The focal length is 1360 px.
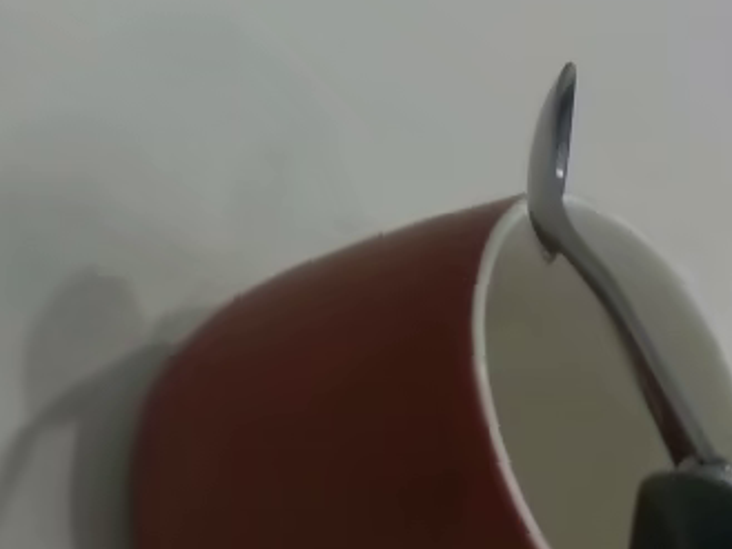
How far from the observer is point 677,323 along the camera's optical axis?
0.253 m

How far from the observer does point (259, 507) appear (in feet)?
0.724

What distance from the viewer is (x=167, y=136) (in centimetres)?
30.6

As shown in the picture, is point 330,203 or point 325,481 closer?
point 325,481

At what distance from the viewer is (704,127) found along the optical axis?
1.652 feet

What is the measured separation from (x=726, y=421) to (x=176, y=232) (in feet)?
0.393

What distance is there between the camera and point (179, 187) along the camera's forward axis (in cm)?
30.2

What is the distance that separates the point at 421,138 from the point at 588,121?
0.296 feet

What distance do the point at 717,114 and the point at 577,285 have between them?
0.284 m

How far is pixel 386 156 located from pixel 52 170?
0.109 meters

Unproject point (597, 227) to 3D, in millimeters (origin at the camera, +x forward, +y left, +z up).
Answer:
(245, -41, 8)

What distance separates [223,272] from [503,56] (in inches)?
6.22

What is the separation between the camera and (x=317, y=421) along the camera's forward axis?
215 mm

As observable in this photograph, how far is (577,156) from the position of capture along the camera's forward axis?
0.431m

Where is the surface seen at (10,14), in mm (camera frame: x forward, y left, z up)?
(285, 76, 55)

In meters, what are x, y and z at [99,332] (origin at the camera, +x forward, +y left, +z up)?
(0.268, 0.053, -0.012)

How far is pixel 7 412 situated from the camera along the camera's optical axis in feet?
0.804

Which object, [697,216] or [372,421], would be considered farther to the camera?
[697,216]

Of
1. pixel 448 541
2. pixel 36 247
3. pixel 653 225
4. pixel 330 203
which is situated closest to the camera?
pixel 448 541

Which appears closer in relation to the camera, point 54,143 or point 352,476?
point 352,476

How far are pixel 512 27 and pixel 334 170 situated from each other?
0.386 ft

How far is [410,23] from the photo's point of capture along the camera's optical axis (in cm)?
39.5

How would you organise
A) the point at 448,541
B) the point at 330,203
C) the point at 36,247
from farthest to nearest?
the point at 330,203 → the point at 36,247 → the point at 448,541
